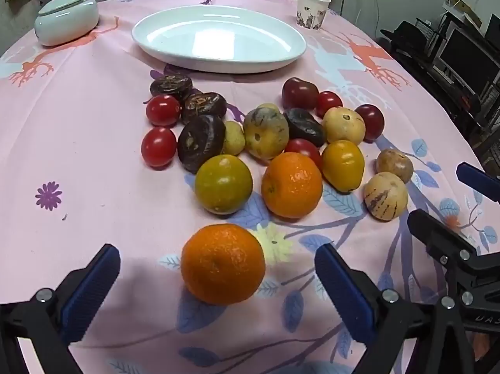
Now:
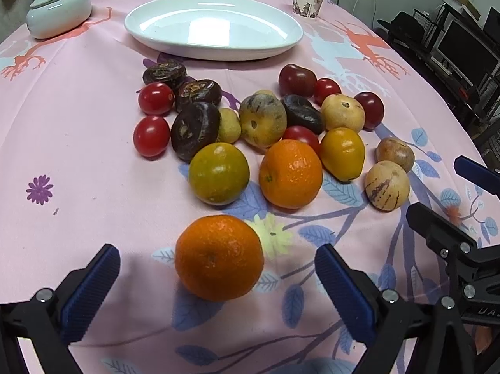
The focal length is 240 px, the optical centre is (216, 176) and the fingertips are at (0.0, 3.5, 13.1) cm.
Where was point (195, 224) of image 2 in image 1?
[200, 232]
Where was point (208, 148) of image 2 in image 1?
[214, 160]
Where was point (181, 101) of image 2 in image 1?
[187, 113]
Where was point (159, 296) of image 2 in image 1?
[164, 300]
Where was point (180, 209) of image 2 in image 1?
[186, 218]
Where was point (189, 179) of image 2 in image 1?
[194, 189]
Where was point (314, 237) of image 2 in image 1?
[314, 245]
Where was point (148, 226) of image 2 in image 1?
[155, 233]
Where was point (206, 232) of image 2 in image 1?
[211, 240]
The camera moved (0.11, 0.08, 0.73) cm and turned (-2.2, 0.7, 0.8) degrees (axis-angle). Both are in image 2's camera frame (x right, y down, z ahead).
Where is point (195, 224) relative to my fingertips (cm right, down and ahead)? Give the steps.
Same point in image 1: (200, 232)
Lens distortion: small
With the camera's turn undone = (200, 232) rotated by (2.2, -0.7, -0.8) degrees = (198, 223)
Parallax in x = 198 − 195 = 3 px, too small to triangulate
Depth ≈ 11.7 cm
Right of the camera = (x − centre x) × depth / focal length = (195 − 216) × 11.7 / 240 = -1.0 cm
Down from the camera = (y − centre y) × depth / focal length = (224 − 176) × 11.7 / 240 = 2.3 cm
From the fingertips = (right, down, depth) − fingertips = (-1.0, 2.3, 11.7) − (0.0, 3.5, 13.1) = (-1.0, -1.2, -1.4) cm
Would closing now pinch that exact spot? maybe
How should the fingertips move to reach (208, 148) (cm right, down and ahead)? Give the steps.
Same point in image 1: (214, 160)
Lens distortion: small
With the camera's turn undone = (214, 160) rotated by (2.2, -0.7, -0.8) degrees = (211, 151)
Parallax in x = 211 − 208 = 3 px, too small to triangulate
Depth ≈ 14.5 cm
Right of the camera = (x − centre x) × depth / focal length = (208 − 216) × 14.5 / 240 = -0.5 cm
Down from the camera = (y − centre y) × depth / focal length = (148 − 176) × 14.5 / 240 = -1.7 cm
From the fingertips = (right, down, depth) − fingertips = (-0.5, -1.7, 14.5) − (0.0, 3.5, 13.1) = (-0.5, -5.2, 1.4) cm
Would closing now pinch that exact spot? no
